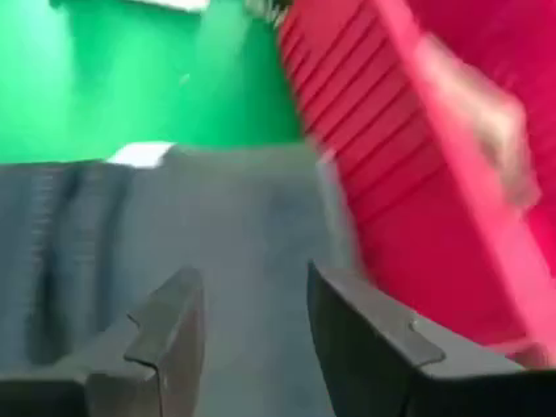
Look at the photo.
Less than 86 cm from the camera: is that where the point at (x=246, y=255) is? Return a boolean.
=> True
how far past the point at (x=26, y=146) is the point at (x=387, y=65), depth-wise
Give it in cm. Digits only.
=> 6.4
Which of these is closer to the viewer: the point at (x=285, y=271) or the point at (x=184, y=88)?
=> point at (x=285, y=271)
